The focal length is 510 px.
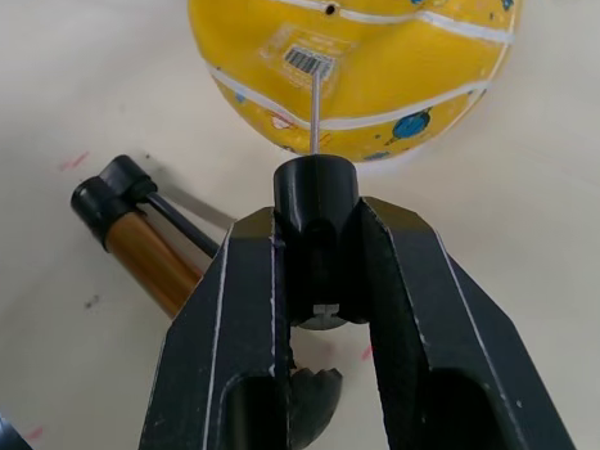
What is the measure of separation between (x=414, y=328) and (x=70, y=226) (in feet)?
0.95

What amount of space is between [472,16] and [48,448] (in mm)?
282

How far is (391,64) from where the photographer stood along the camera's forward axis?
21.4 centimetres

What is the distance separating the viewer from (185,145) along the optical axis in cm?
33.0

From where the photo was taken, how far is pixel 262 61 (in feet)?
0.85

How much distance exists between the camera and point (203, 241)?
0.28m

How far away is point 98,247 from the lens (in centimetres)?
30.0

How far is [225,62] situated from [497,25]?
0.434ft

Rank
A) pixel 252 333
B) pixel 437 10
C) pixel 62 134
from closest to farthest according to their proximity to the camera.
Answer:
pixel 252 333 → pixel 437 10 → pixel 62 134

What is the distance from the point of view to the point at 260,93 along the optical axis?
0.25 meters

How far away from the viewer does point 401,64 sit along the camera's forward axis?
21.2 cm

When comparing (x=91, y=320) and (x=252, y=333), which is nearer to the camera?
(x=252, y=333)

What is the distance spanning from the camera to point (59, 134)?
344 mm

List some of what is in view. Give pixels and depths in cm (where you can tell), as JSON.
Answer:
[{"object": "thin needle", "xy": [315, 112]}, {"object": "barcode label", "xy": [302, 59], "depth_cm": 25.5}]

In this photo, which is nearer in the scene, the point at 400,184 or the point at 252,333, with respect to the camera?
the point at 252,333

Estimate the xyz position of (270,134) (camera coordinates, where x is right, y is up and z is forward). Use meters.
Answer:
(-0.015, 0.046, 0.250)

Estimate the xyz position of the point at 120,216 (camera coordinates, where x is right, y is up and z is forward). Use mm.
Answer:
(-102, 5, 280)

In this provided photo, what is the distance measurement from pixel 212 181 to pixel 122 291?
85mm
